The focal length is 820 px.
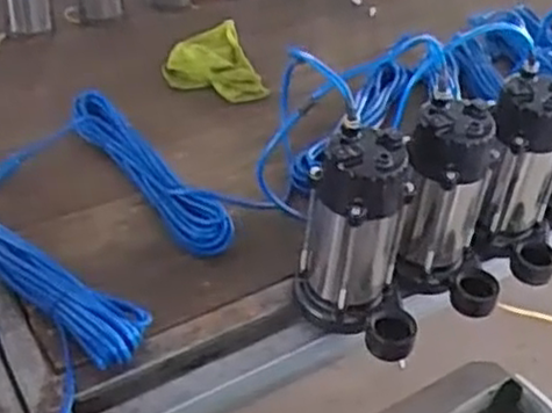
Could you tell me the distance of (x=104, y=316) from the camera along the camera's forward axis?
927 mm

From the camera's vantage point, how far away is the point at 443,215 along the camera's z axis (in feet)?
3.26

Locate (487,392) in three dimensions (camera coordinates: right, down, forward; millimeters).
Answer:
(240, 212, 931)

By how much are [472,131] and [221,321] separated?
14.63 inches

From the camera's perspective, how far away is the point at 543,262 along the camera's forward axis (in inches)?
42.78

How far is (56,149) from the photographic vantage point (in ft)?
4.12

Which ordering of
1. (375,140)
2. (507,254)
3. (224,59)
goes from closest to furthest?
(375,140)
(507,254)
(224,59)

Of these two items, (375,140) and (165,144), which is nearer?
(375,140)

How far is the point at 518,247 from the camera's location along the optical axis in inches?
43.06

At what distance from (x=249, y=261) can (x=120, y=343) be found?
0.687 ft

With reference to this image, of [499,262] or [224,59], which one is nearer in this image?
[499,262]

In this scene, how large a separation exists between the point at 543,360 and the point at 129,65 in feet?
3.97

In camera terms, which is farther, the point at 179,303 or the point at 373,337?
the point at 179,303

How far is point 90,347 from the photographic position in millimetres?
920

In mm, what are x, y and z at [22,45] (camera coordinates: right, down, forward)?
(-456, -290, 1502)

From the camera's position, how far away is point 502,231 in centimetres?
109.0

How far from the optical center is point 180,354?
0.96m

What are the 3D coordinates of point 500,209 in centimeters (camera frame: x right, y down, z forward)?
(29.7, 0.4, 107.5)

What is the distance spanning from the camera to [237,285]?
1.03m

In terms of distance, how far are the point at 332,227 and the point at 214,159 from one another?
0.51m

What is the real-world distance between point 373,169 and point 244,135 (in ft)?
1.72

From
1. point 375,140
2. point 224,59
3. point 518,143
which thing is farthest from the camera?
point 224,59
